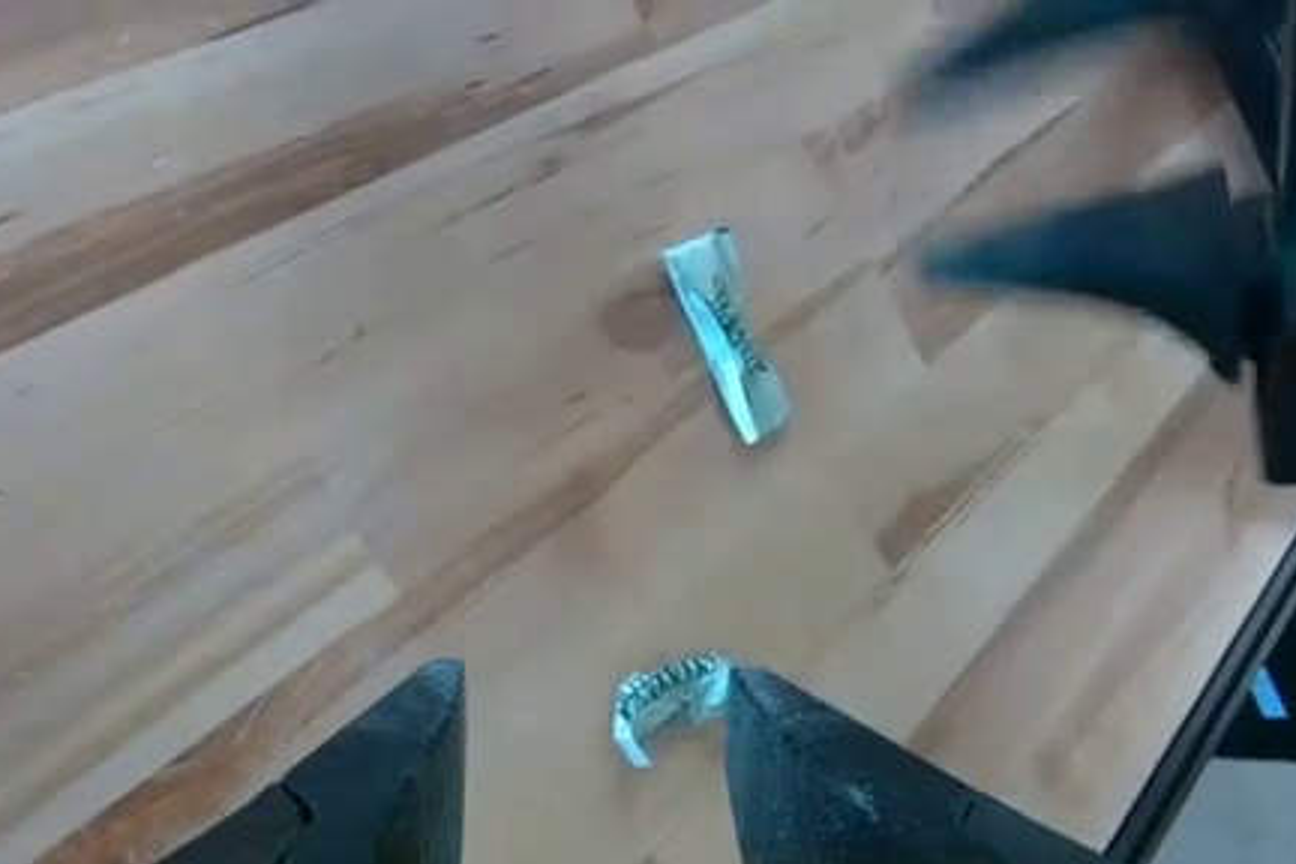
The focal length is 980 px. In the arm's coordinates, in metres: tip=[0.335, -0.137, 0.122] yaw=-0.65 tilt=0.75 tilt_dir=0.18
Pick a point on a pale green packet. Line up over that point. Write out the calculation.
Pale green packet: pixel (703, 259)
Where the gripper would land: (268, 723)
Error right in the picture ≈ 0.121 m
Error up in the picture ≈ 0.136 m
Picture right, in the arm's axes = (cos(yaw), sin(yaw)) = (cos(-0.65), sin(-0.65)) = (0.796, -0.605)
Picture up, in the arm's axes = (-sin(yaw), cos(yaw)) = (0.605, 0.796)
Move = error right * picture right + error up * picture up = 0.121 * (0.796, -0.605) + 0.136 * (0.605, 0.796) = (0.179, 0.035) m
New position = tip + move = (0.335, -0.137) + (0.179, 0.035) = (0.514, -0.102) m
Distance to move = sqrt(0.179^2 + 0.035^2) = 0.182 m
Lined up to begin with (within 0.02 m)? 0.182 >= 0.02, so no
